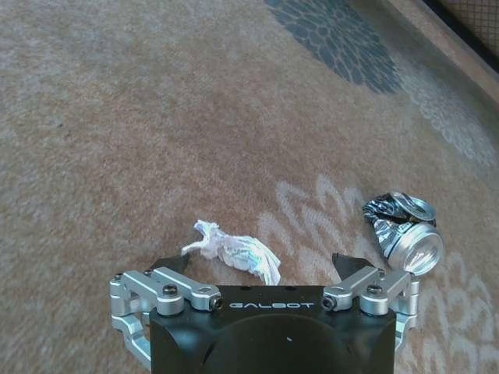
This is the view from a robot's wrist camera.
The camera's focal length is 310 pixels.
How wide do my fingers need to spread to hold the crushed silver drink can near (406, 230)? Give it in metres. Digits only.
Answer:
0.067
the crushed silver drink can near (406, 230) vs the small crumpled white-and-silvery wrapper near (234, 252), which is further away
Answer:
crushed silver drink can
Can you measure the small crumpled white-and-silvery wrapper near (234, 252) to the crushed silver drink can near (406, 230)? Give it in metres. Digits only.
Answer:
0.181
